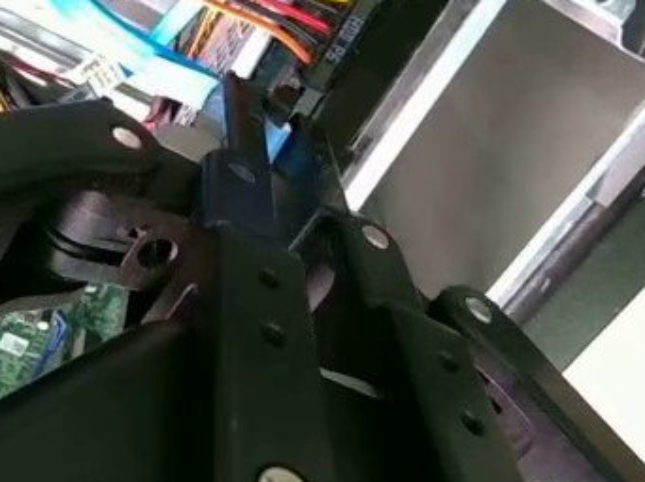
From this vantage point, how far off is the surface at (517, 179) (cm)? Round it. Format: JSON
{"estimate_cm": 24}

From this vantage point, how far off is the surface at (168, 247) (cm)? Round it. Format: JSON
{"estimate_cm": 11}

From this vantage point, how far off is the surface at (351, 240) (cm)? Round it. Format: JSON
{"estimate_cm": 12}

